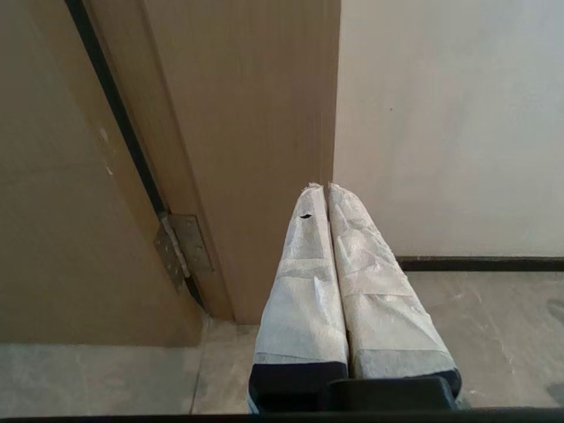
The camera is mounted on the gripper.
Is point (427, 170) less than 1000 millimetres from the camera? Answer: Yes.
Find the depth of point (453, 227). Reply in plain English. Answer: Point (453, 227) sits about 809 millimetres away.
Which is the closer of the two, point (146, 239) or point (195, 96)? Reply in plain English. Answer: Point (195, 96) is closer to the camera.
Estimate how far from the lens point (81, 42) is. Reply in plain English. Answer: Roughly 404 millimetres.
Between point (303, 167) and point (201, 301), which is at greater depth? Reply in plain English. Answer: It would be point (201, 301).
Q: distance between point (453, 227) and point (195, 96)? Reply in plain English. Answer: It's about 616 millimetres.
